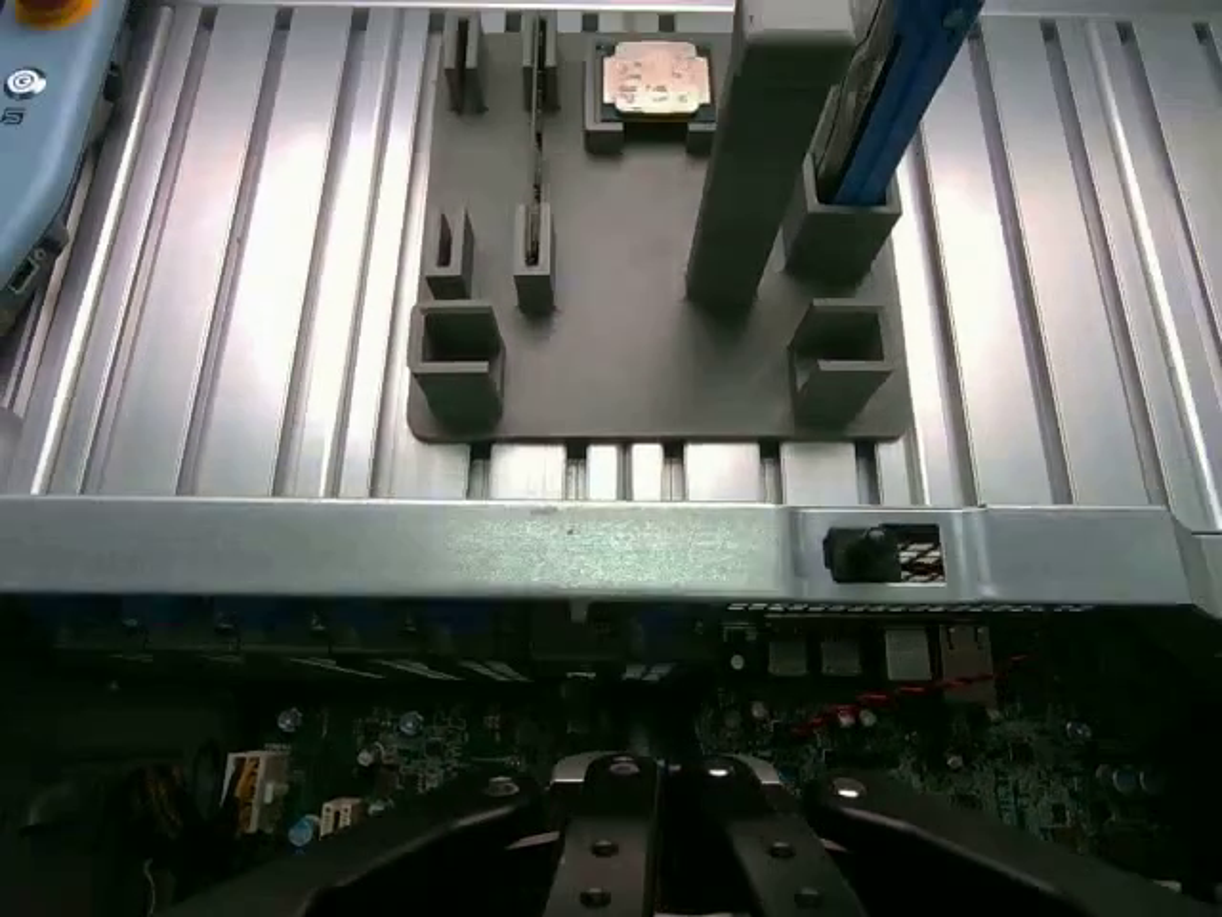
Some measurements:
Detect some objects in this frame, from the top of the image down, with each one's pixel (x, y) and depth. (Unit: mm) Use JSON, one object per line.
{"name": "blue plastic part", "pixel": [930, 35], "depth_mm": 229}
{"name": "metal computer chip", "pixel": [648, 79], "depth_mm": 353}
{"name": "blue plastic part", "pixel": [44, 138], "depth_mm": 323}
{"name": "black rocker switch", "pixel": [871, 554], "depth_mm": 125}
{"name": "blue plastic part", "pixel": [149, 612], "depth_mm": 156}
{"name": "blue plastic part", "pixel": [476, 618], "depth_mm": 153}
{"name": "green circuit board", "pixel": [1020, 765], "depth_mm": 252}

